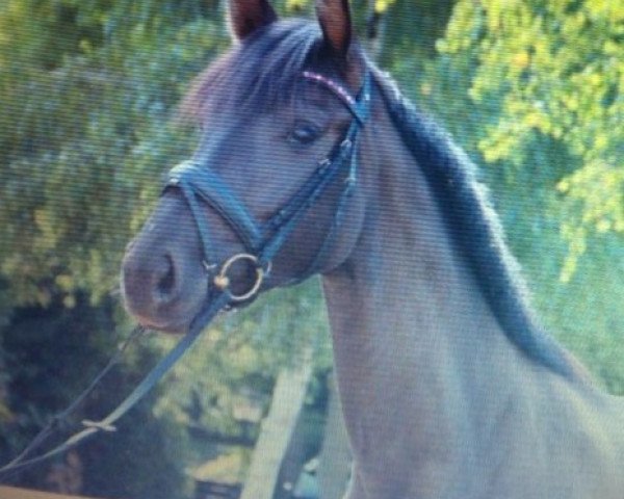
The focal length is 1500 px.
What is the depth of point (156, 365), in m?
2.405
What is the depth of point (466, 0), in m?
2.419
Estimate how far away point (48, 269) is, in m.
2.450
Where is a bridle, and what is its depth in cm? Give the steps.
Position in the image: (287, 214)
Edges: (204, 262), (370, 92)
Span in pixels = √((370 - 204)² + (262 - 92)²) = 238 px
Actual span ≈ 35.2 cm
Distance = focal length × actual span / span in pixels = 1500 × 35.2 / 238 = 221.8 cm
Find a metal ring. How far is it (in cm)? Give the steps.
Position in the image: (226, 280)
Edges: (214, 285), (263, 268)
Span in pixels = √((263 - 214)² + (285 - 268)²) = 52 px
Actual span ≈ 7.6 cm
Distance = focal length × actual span / span in pixels = 1500 × 7.6 / 52 = 219.2 cm
